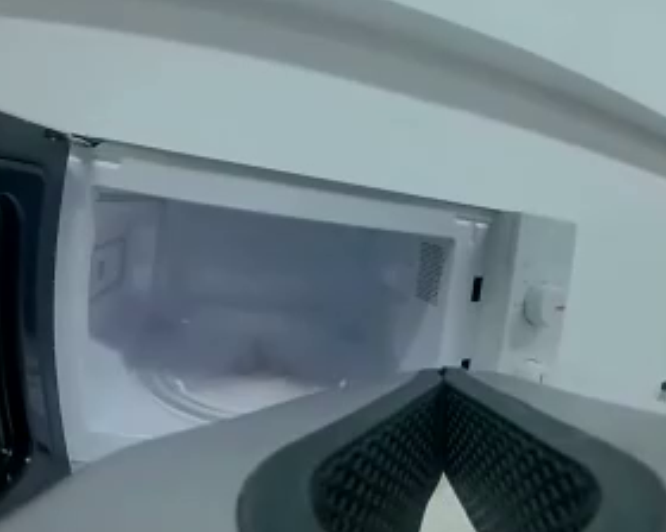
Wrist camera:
Depth of the spot at column 310, row 274 from the viewer? Report lengths in centimetres. -> 52.5 cm.
How far back from the lens is the spot at column 396, row 39? Report lengths in centimetres. -> 77.2 cm.
Which is further into the scene, the spot at column 103, row 300 or the spot at column 617, row 67? -> The spot at column 617, row 67.
Say how far the spot at column 396, row 39 is from the spot at column 155, row 20. Report lengths in centimetres. -> 58.5 cm.
